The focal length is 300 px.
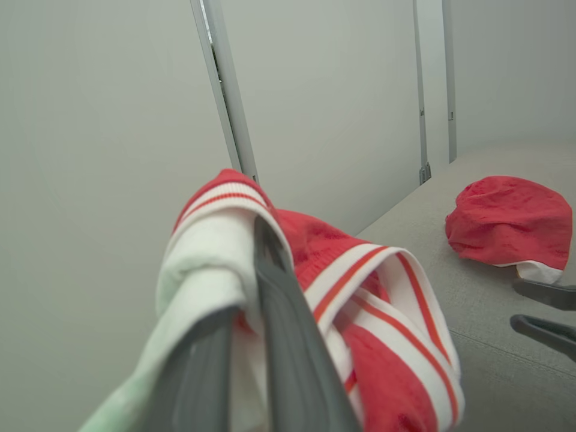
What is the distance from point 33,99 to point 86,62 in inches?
4.48

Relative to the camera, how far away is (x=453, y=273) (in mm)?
490

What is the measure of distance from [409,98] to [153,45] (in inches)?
47.01

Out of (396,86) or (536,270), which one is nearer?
(536,270)

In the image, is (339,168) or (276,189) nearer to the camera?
(276,189)

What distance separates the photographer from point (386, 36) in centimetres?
117.2

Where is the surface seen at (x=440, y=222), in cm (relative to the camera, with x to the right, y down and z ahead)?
(31.1, 1.4, 63.6)

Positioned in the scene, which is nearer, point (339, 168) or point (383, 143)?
point (339, 168)

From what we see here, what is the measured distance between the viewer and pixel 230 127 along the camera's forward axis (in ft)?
2.407

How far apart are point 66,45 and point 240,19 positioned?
1.333 ft

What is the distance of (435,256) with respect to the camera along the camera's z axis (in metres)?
0.539

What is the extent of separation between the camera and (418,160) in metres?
1.545

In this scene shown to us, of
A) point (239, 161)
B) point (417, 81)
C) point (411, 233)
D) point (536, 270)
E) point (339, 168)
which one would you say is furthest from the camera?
point (417, 81)

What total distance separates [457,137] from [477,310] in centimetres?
129.8

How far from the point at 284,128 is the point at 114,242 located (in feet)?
1.788

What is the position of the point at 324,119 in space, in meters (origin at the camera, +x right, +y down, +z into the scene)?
(0.119, -0.318, 0.974)

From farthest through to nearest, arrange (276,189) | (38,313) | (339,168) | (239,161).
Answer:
(339,168) > (276,189) > (239,161) > (38,313)

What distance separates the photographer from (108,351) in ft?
1.871

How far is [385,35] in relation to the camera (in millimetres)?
1170

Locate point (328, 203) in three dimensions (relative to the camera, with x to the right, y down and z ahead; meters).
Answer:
(0.142, -0.046, 1.058)

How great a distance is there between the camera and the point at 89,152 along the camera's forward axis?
50.0cm

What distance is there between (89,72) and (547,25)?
1445mm

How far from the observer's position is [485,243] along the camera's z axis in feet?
1.516
